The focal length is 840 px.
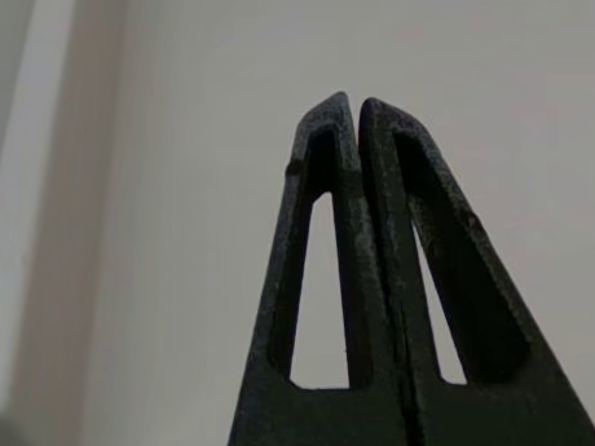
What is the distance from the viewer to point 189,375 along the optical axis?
0.253 metres

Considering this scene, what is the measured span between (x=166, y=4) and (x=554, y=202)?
0.574 feet

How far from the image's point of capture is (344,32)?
0.330 meters

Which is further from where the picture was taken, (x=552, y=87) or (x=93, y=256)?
(x=552, y=87)

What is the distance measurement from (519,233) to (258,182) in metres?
0.090

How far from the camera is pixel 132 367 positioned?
0.255 metres

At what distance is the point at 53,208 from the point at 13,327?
4.4 centimetres

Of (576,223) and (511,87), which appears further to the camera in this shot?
(511,87)

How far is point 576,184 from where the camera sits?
0.287 m

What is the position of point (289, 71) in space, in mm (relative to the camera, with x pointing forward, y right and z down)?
(319, -3, -59)

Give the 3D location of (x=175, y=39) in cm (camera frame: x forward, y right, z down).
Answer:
(33.1, -4.9, -7.4)

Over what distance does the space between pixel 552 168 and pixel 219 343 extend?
0.131m

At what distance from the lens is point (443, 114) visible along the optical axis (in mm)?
306

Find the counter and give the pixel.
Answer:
(569, 82)

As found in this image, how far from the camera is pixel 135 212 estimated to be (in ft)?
0.937

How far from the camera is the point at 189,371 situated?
254 mm

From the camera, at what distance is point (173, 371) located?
0.833 ft
